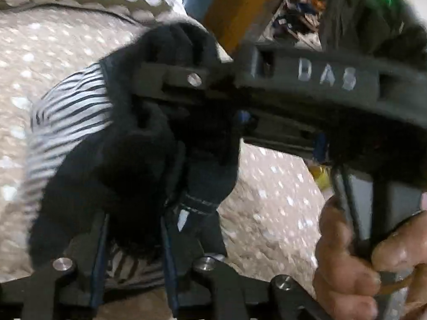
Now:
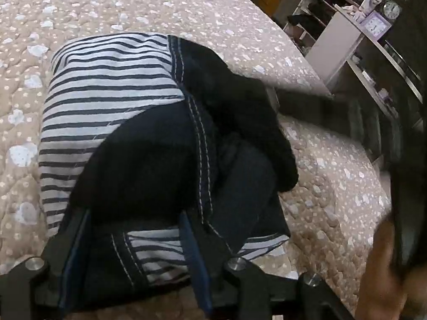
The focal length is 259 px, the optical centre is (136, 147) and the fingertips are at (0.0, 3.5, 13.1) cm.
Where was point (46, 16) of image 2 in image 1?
[25, 65]
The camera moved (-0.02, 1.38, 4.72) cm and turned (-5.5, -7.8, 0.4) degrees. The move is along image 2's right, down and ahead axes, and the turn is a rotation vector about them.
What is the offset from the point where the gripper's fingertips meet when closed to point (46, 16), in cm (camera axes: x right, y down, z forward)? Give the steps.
Match in image 1: (25, 65)
Lens distortion: too large to triangulate
Estimated depth ≈ 23.5 cm
Right of the camera ≈ -9.4 cm
Down from the camera ≈ -13.8 cm
From the fingertips = (right, down, depth) - fingertips = (-9.4, -13.8, 23.5) - (0.0, 3.5, 13.1) = (-9.4, -17.3, 10.4) cm
Between the fingers? no
